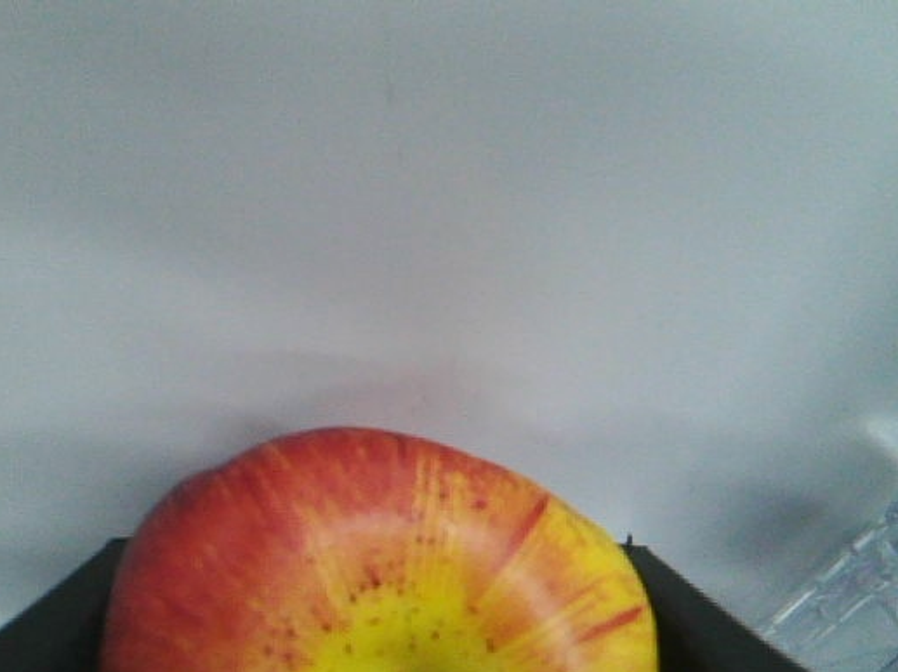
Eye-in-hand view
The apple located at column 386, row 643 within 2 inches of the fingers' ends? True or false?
true

